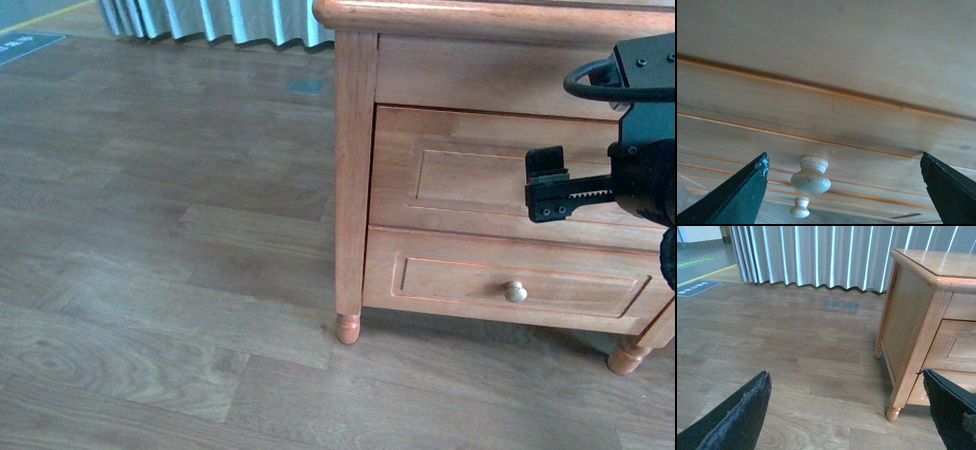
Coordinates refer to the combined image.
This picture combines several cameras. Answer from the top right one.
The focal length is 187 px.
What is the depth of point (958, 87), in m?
0.058
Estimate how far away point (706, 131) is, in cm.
10.0
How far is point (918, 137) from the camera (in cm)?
8.3
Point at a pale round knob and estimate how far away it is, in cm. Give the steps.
Position in the image: (810, 175)
Endpoints: (811, 155), (811, 194)
Size in pixels = 194 - 155 = 39 px
Actual size ≈ 2.4 cm
Distance from the camera = focal length * actual size / size in pixels = 187 * 2.4 / 39 = 11.5 cm
